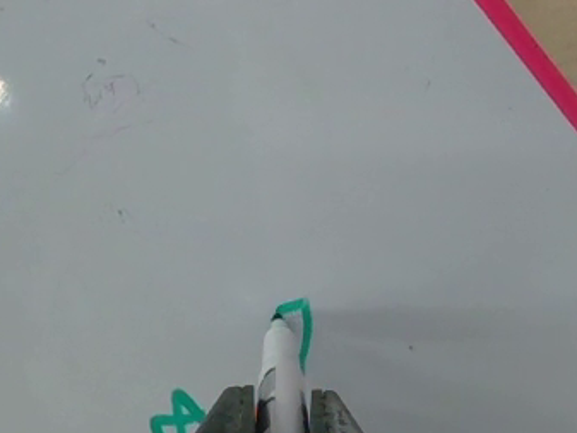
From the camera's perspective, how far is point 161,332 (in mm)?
186

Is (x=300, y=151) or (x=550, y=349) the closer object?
(x=300, y=151)

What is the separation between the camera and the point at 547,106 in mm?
191

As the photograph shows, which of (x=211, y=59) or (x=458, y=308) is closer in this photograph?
(x=211, y=59)

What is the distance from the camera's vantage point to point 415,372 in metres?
0.199

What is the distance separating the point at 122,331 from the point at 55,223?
31mm

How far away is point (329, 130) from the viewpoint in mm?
184

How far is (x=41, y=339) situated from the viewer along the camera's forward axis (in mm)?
182

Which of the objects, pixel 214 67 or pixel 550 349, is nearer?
pixel 214 67

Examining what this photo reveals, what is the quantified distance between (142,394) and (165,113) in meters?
0.071

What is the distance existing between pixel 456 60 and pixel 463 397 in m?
0.091

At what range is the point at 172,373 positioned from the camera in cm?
18.8

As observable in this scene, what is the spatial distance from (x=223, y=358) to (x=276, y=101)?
66 mm

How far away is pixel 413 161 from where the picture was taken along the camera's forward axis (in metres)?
0.188

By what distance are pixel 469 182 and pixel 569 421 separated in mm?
80

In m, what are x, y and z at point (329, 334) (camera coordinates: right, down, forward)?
(0.011, 0.031, 0.193)

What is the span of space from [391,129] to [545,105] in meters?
0.041

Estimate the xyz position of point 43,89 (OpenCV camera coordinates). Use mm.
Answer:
(-56, -28, 172)

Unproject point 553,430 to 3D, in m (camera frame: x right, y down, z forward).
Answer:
(0.077, 0.062, 0.211)

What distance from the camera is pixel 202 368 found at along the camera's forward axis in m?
0.189

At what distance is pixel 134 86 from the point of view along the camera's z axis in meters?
0.175
